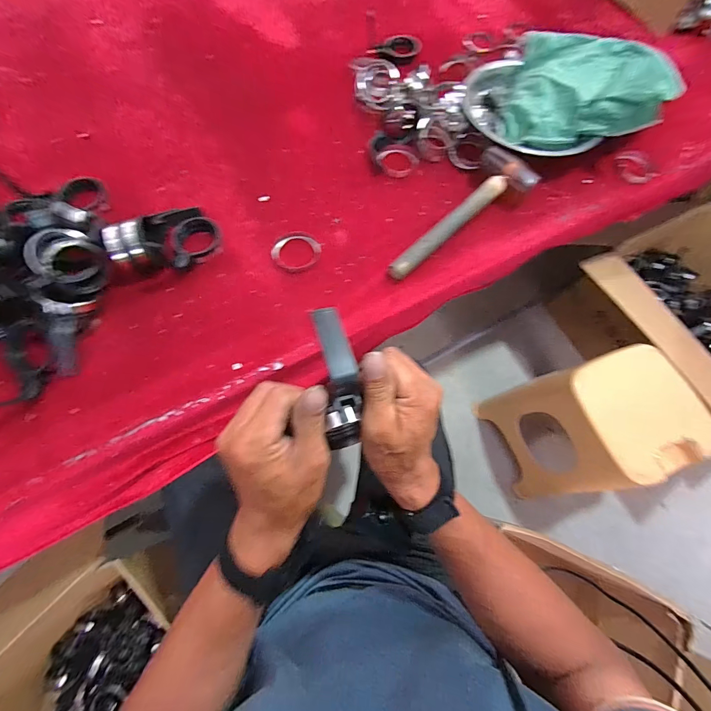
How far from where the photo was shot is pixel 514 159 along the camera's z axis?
578mm

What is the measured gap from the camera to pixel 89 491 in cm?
43.2

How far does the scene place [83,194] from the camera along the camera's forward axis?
549mm

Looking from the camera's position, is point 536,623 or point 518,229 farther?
point 518,229

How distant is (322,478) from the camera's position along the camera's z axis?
263 mm

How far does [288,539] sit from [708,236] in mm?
1591

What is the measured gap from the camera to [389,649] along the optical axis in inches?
12.32

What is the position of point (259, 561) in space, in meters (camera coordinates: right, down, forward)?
(-0.077, 0.166, 0.265)

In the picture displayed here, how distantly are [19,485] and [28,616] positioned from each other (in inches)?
17.82

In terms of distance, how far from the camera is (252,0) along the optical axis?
0.846 meters

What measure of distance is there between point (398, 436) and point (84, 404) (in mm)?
436

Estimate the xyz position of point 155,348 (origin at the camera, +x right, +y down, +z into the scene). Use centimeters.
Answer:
(-28.6, -0.9, 47.3)

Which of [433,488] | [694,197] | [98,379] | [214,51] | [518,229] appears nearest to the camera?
[433,488]

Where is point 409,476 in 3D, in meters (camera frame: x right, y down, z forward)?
(0.047, 0.105, 0.285)

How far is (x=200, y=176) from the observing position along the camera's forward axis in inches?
23.22

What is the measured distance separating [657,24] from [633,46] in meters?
0.339

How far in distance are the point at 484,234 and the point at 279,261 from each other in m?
0.349

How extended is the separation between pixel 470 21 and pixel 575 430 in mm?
1026

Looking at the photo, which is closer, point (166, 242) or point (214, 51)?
point (166, 242)

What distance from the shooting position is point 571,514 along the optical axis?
1114 mm

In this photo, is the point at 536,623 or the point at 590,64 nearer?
the point at 536,623

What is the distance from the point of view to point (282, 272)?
52.6 centimetres

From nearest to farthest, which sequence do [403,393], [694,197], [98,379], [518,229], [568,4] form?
[403,393]
[98,379]
[518,229]
[568,4]
[694,197]
